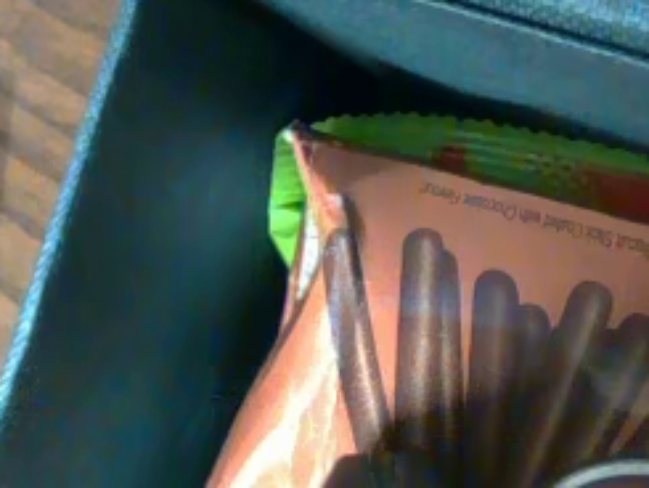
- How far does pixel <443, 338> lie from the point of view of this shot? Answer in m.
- 0.104 m
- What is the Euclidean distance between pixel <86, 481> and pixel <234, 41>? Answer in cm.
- 5.8 cm
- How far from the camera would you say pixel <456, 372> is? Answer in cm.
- 10.4 cm
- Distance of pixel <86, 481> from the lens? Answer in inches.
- 4.3 in
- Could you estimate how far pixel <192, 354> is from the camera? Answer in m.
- 0.124 m
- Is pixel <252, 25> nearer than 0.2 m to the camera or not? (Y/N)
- Y
